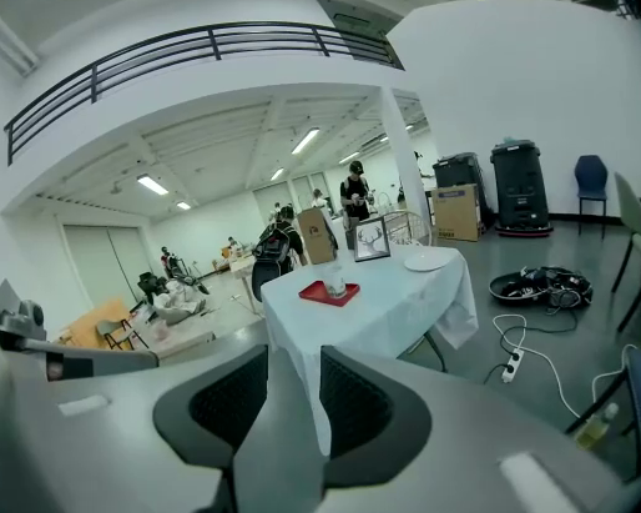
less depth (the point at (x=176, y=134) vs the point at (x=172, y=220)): the point at (x=176, y=134)
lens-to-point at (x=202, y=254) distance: 4.89 metres
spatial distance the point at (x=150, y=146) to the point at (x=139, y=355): 3.15 metres
